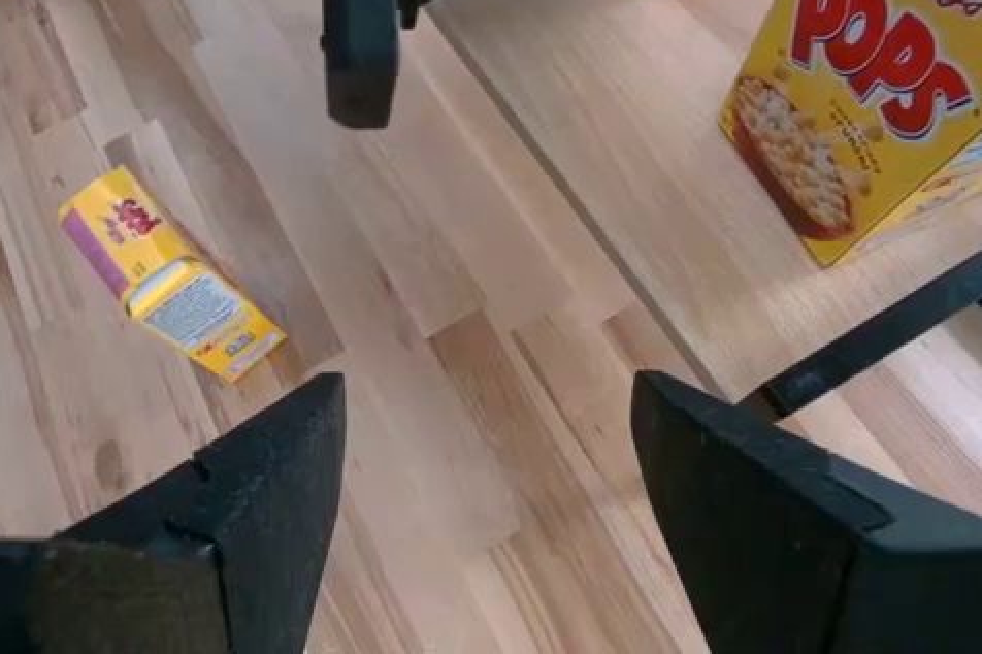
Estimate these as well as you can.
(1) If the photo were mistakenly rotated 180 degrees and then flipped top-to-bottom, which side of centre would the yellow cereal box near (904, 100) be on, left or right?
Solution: left
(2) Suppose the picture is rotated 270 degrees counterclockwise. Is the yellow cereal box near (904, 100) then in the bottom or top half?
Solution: bottom
